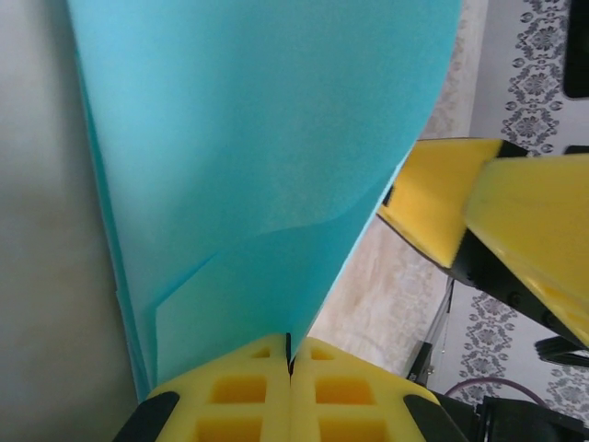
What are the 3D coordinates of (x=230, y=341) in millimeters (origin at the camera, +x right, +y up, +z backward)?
(-15, -30, -92)

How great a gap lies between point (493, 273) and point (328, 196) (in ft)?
0.359

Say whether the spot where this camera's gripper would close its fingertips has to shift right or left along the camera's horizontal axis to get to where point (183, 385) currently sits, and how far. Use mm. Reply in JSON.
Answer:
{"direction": "left", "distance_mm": 20}

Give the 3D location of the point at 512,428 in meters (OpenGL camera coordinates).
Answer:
(0.203, -0.185, -0.325)

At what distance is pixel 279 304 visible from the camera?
91 millimetres

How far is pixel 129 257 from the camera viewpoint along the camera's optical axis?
2.80 inches

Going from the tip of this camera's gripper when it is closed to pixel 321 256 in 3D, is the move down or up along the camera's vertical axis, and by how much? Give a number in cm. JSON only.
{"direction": "up", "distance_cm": 2.6}

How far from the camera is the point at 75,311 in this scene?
6.5 centimetres

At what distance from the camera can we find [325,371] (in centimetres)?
7.2

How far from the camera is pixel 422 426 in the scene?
5.5 cm

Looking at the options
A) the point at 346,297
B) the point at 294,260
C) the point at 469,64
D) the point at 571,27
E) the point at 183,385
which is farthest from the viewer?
the point at 469,64

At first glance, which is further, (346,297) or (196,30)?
(346,297)

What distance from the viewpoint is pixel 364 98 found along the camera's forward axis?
0.256 feet

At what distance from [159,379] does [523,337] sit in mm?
685

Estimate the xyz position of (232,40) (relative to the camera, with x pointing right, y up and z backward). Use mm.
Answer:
(-11, 36, -71)

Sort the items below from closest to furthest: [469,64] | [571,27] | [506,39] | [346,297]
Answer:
[571,27] → [346,297] → [469,64] → [506,39]

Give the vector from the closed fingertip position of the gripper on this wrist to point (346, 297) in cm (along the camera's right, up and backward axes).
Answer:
(2.9, -0.3, -9.0)

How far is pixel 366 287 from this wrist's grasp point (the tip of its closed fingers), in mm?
125

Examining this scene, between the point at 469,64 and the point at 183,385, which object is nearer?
the point at 183,385

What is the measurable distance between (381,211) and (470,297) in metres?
0.576

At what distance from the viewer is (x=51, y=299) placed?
0.200 ft

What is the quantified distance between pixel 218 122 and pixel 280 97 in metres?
0.014

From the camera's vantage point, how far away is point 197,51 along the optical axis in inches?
2.72

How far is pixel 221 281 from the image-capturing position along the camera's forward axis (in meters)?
0.088

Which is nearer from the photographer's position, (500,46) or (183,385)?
(183,385)
